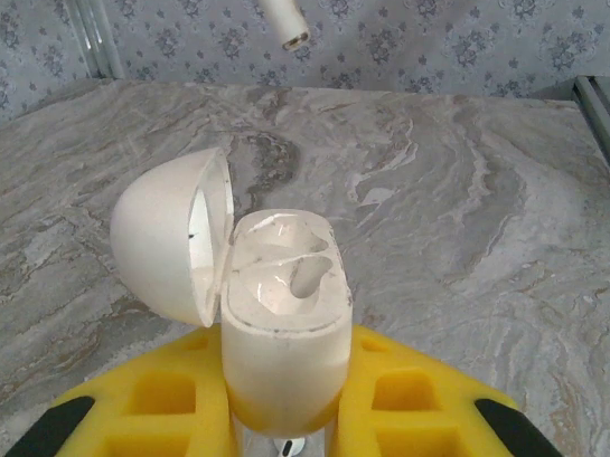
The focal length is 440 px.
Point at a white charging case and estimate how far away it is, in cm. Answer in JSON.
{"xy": [284, 324], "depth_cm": 6.1}
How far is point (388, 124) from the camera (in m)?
0.499
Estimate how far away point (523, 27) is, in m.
0.551
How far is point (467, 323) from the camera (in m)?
0.280
